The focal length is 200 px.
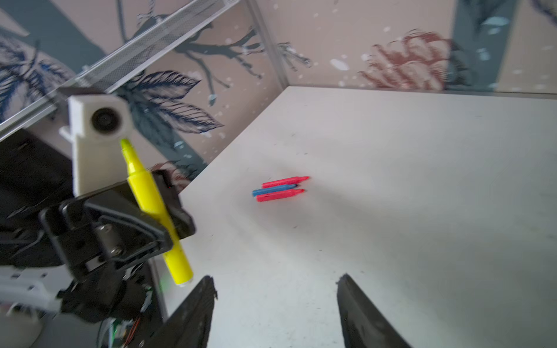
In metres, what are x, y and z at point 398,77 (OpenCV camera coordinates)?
(0.318, -0.241, 0.524)

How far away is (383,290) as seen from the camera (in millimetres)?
275

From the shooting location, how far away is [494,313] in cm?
22.1

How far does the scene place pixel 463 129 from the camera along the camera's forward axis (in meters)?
0.365

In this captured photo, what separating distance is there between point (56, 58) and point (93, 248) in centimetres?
55.9

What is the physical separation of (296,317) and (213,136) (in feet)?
2.031

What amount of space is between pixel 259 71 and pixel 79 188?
728 mm

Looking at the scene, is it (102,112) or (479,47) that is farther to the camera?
(479,47)

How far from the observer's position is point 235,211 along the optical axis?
1.614ft

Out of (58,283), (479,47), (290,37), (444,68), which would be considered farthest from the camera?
(290,37)

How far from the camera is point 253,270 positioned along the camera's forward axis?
37.7 centimetres

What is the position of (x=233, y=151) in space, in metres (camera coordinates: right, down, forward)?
(-0.152, -0.072, 0.674)

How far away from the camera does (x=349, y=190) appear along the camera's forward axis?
15.45 inches

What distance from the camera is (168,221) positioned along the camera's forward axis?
157 millimetres

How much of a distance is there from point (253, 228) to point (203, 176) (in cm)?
32.0

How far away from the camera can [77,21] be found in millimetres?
459

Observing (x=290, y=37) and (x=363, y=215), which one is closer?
(x=363, y=215)

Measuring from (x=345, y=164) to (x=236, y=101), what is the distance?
1.664 ft

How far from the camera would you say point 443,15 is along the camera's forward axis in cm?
39.1

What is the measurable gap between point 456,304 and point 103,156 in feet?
1.321

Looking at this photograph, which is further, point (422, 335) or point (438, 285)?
point (438, 285)

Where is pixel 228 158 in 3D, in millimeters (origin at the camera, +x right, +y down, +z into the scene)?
(-169, -49, 662)

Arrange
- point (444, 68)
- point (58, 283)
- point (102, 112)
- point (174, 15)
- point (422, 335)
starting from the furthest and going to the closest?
1. point (174, 15)
2. point (444, 68)
3. point (58, 283)
4. point (422, 335)
5. point (102, 112)
